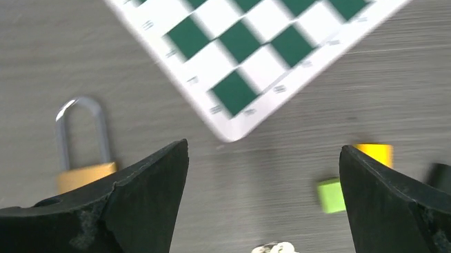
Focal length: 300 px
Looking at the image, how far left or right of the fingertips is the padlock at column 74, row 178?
Left by 6.9 inches
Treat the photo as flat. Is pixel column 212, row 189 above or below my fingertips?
Below
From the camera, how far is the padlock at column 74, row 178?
Approximately 10.8 inches
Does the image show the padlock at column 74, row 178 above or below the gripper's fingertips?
Below
